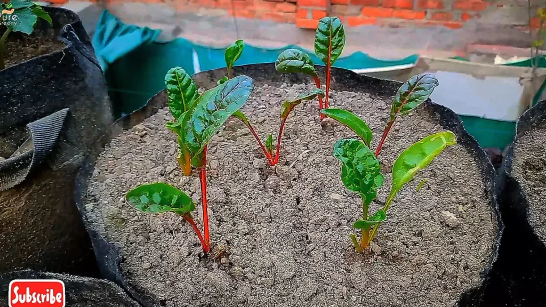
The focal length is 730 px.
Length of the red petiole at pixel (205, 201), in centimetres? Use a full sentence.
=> The overall length of the red petiole at pixel (205, 201) works out to 8.4 centimetres.
